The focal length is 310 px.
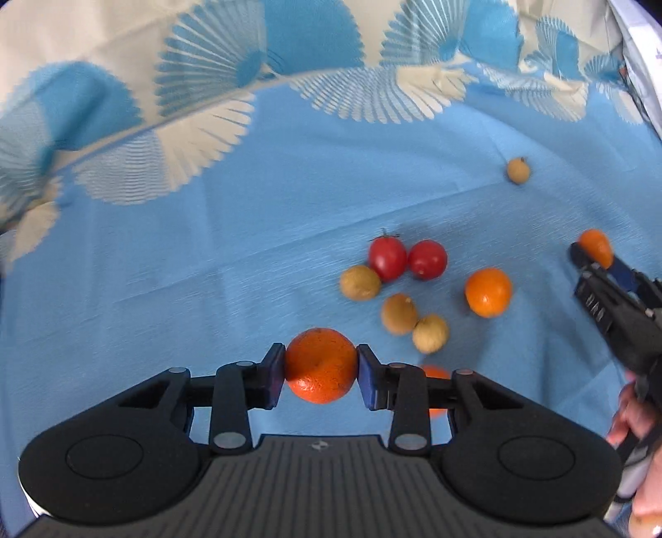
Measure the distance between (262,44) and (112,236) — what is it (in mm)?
283

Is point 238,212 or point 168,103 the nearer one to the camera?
point 238,212

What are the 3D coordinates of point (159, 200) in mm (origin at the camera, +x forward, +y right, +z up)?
(283, -171, 81)

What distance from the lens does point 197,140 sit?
307 mm

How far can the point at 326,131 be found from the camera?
0.306 m

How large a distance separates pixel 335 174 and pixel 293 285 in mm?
118

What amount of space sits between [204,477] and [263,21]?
0.410m

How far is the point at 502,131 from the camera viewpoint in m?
0.286

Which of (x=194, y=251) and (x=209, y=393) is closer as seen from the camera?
(x=209, y=393)

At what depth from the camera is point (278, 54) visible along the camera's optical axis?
12.12 inches

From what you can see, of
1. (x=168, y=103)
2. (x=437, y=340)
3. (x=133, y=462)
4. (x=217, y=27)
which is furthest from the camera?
(x=168, y=103)

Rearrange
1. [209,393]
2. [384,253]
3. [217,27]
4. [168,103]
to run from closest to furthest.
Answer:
[209,393] → [384,253] → [217,27] → [168,103]

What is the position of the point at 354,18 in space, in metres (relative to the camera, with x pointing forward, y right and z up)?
(0.292, 0.041, 0.333)

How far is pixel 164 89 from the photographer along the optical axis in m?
0.286

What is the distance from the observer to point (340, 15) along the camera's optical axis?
0.937ft

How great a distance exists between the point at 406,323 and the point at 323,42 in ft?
1.156

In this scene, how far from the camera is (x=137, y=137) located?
1.006ft

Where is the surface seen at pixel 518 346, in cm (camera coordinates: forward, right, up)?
(20.3, 15.4, -5.4)

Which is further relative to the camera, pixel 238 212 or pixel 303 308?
pixel 238 212

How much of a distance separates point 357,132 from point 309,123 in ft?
0.175

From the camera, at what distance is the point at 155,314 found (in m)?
0.234

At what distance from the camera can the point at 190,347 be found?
0.730 feet

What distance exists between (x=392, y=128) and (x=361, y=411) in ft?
0.929
